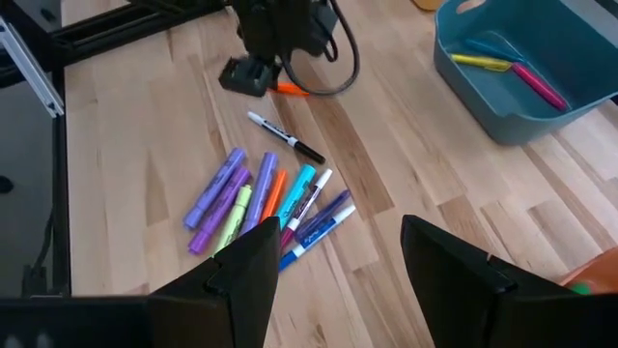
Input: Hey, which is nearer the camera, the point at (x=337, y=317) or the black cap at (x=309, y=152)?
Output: point at (x=337, y=317)
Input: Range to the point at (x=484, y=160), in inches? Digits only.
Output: 15.4
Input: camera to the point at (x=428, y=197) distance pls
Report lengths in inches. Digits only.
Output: 14.9
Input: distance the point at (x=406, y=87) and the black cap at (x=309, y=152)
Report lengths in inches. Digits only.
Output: 6.8
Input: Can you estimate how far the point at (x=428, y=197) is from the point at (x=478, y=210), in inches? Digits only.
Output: 2.3
